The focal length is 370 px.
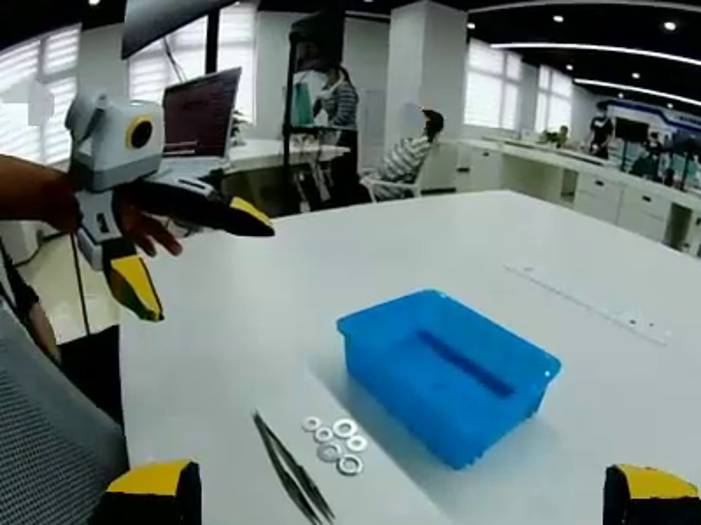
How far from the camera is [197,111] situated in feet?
2.823

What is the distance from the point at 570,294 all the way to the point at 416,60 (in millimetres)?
4080

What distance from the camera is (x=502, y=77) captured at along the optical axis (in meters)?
4.990

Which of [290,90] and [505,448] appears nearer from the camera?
[505,448]

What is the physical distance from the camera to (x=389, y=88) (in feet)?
13.766

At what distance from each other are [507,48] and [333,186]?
174.96 inches

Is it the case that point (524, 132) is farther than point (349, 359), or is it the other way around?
point (524, 132)

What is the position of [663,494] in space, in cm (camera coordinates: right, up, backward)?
(8.0, -5.9, -5.6)

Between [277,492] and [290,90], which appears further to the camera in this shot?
[290,90]

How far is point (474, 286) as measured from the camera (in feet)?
1.686

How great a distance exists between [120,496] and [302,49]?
7.224 feet

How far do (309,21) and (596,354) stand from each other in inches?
81.51

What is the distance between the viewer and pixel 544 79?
5090 millimetres

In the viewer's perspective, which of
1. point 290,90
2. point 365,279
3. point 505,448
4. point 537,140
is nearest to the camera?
point 505,448

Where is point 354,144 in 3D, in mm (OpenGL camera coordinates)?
(13, 877, -2654)

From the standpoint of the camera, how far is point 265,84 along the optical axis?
13.135 ft

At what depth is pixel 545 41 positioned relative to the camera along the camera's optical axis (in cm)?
394.2

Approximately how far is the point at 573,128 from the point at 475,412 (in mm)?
6624

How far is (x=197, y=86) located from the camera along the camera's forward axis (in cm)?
85.7

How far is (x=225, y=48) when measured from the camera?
12.005 feet

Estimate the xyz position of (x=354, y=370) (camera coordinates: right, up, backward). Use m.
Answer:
(0.003, -0.098, -0.328)

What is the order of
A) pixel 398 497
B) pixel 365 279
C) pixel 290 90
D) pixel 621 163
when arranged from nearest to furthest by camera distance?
pixel 398 497, pixel 365 279, pixel 290 90, pixel 621 163

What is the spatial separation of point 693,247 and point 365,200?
2.163 meters
